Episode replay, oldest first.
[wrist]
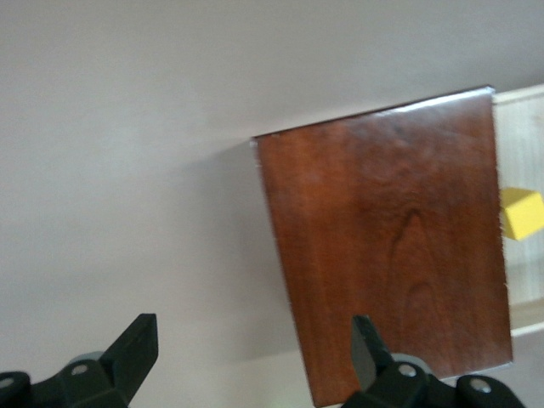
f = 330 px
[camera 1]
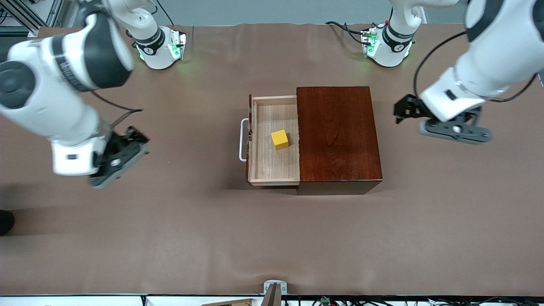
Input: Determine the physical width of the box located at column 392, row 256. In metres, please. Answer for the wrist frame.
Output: approximately 0.253 m
